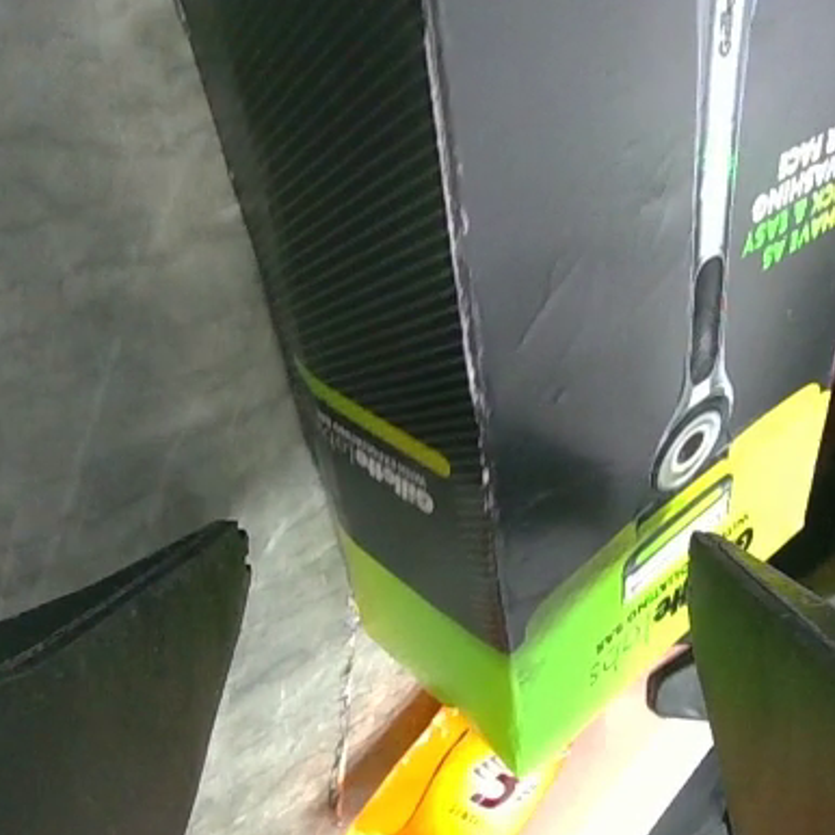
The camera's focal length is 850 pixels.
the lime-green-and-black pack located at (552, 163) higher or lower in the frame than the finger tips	higher
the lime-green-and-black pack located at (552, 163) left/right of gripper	right
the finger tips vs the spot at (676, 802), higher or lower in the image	higher
